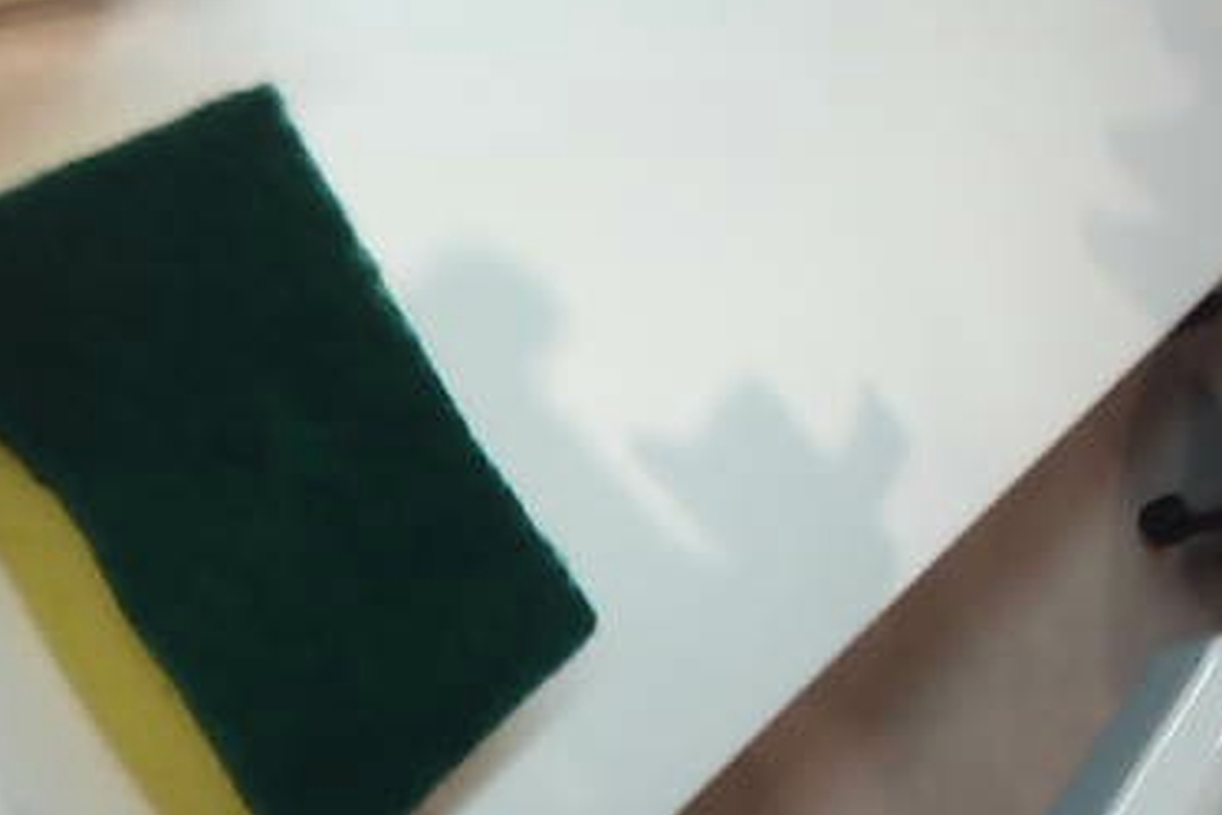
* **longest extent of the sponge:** 10.1 cm
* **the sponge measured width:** 6.9 cm
